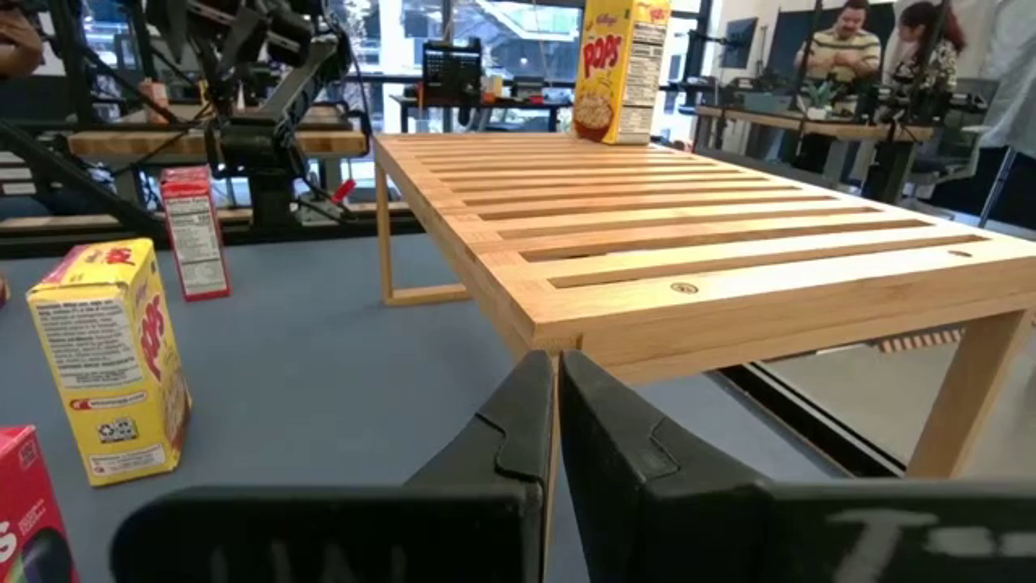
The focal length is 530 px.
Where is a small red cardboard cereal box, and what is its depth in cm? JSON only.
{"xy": [191, 221], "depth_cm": 50.9}
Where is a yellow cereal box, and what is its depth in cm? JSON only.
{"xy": [99, 298], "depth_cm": 26.0}
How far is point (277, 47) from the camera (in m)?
0.601
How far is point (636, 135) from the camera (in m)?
0.463
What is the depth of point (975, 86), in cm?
243.3
